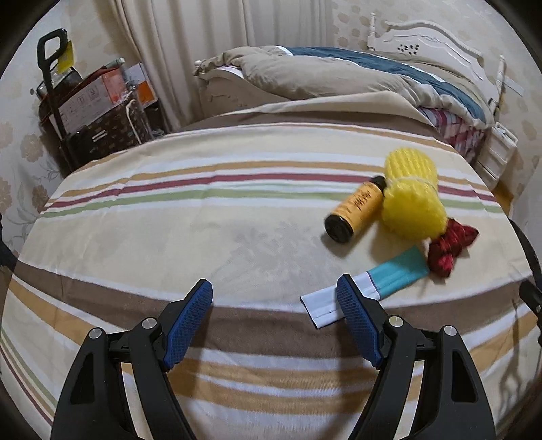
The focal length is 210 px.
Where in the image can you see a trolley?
[91, 112]

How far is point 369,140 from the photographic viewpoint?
225 mm

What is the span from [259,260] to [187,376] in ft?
0.292

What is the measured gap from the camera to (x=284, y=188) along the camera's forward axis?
0.584ft

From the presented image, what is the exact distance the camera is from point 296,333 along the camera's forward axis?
10.6cm

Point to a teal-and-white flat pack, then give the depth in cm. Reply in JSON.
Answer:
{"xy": [369, 288], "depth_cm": 11.5}

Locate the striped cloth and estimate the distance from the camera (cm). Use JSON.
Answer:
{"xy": [203, 216], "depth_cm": 16.5}

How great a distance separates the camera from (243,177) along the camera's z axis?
192 millimetres

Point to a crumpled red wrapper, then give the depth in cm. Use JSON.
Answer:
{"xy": [450, 245], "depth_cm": 10.7}

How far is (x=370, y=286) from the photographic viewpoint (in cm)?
11.5

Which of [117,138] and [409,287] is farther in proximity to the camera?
[117,138]

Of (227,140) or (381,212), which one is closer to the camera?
(381,212)

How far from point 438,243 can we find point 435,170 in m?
0.060

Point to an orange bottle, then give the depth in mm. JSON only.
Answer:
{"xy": [357, 211], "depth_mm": 130}

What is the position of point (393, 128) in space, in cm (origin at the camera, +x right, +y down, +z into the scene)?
(18.1, -14.7, 24.4)

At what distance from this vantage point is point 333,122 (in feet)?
0.834

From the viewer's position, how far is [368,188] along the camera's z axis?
5.61 inches

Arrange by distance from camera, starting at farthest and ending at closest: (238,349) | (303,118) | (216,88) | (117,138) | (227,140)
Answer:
(216,88) > (117,138) > (303,118) > (227,140) > (238,349)

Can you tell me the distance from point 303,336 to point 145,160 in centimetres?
27.9

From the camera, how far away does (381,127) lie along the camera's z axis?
0.805ft

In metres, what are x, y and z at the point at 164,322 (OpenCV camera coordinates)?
(-0.046, 0.041, 0.074)

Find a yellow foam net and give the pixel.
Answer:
[411,198]

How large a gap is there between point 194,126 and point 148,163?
0.097 m
